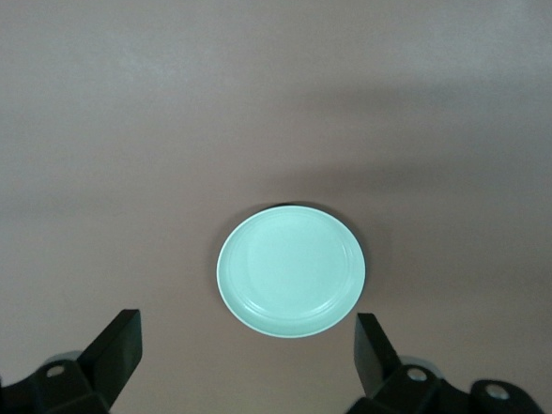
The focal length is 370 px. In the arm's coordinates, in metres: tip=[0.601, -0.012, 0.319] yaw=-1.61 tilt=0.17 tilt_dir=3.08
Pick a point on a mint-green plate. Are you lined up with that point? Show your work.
Mint-green plate: pixel (290, 270)
Where the gripper would land: (264, 176)
Gap right in the image ≈ 0.034 m
Gap up in the image ≈ -0.138 m
Image right, in the arm's axes = (cos(yaw), sin(yaw)) = (cos(-1.61), sin(-1.61)) = (-0.039, -0.999)
Image up, in the arm's axes = (-sin(yaw), cos(yaw)) = (0.999, -0.039)
Move = gap right × image right + gap up × image up = 0.034 × (-0.039, -0.999) + (-0.138) × (0.999, -0.039) = (-0.139, -0.029) m
Target = tip + move = (0.601, -0.012) + (-0.139, -0.029) = (0.462, -0.041) m
Distance to move = √((-0.139)² + (-0.029)²) = 0.142 m
Lined up (within 0.02 m)? 0.142 ≥ 0.02, so no
